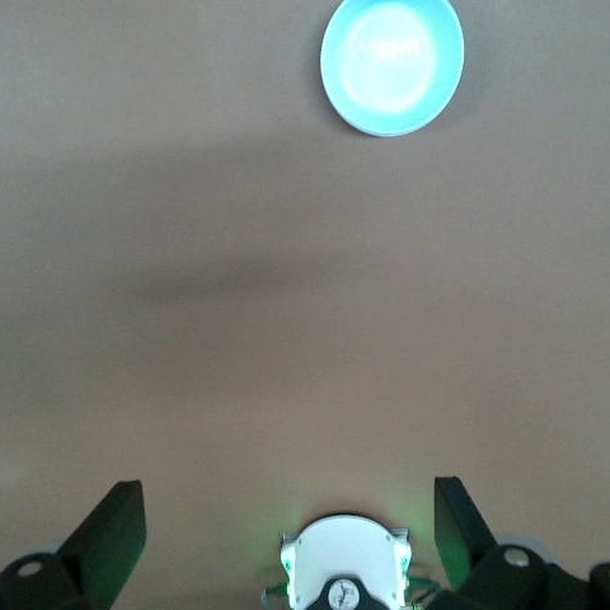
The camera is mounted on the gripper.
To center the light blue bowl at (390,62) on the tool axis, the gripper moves 7.6 centimeters right and 24.6 centimeters up.
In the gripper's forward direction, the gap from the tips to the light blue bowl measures 30.8 centimeters.
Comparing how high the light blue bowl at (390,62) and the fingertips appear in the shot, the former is higher.
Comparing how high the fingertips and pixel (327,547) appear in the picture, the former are higher.
